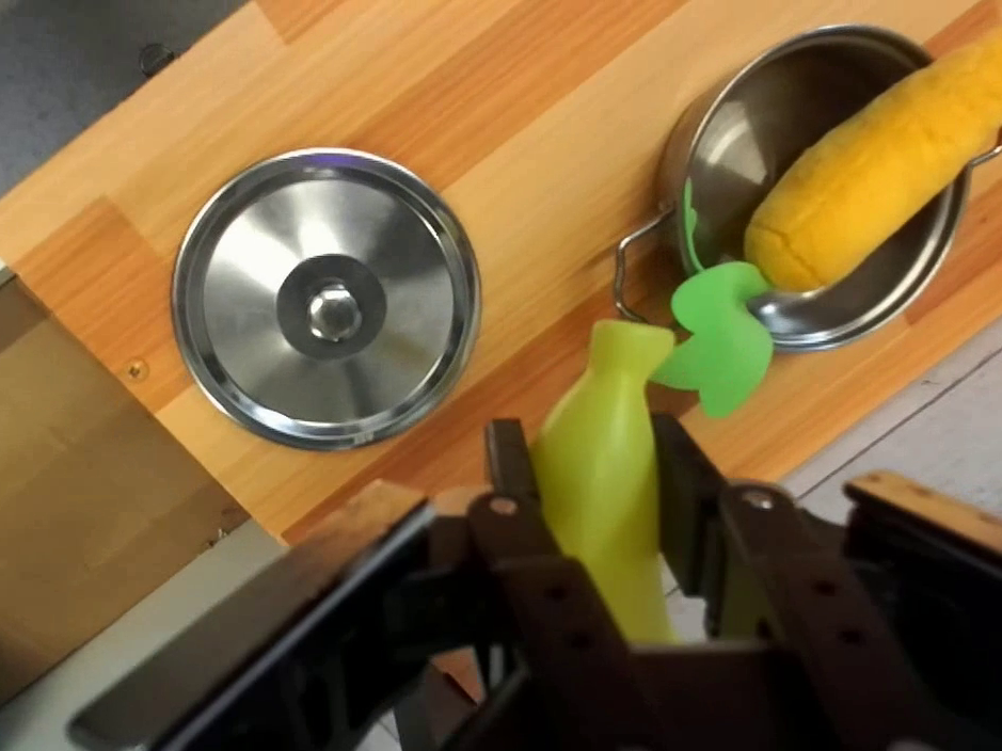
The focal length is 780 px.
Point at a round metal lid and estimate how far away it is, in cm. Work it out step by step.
Location: (324, 291)
Opposite edges: (173, 299), (479, 299)
Span in the image = 479 − 173 = 306 px
Real span ≈ 9.7 cm
Distance from the camera = focal length × real span ÷ span in the image = 780 × 9.7 ÷ 306 = 24.7 cm
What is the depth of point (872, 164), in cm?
22.5
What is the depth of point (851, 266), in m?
0.238
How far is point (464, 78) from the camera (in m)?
0.243
